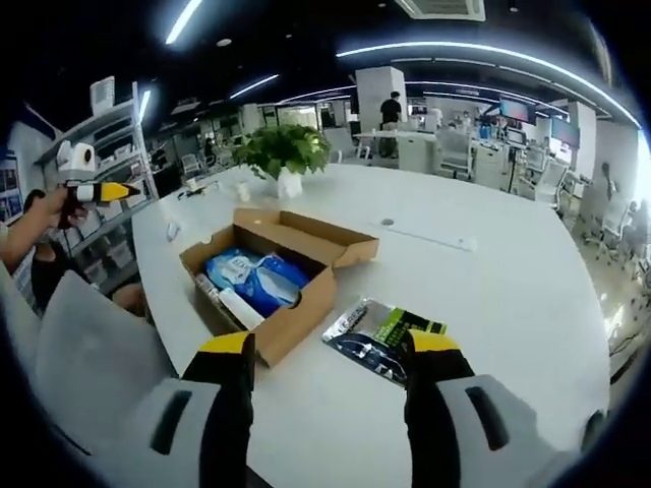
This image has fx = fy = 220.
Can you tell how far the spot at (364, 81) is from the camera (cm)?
Around 442.0 cm.
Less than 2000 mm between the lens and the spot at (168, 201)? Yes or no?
yes
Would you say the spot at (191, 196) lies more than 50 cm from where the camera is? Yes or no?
yes
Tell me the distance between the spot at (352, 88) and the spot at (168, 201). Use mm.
About 5608 mm.
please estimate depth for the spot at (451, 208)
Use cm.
62.2 cm or so.
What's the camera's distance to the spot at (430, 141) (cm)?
Looks like 269.8 cm.
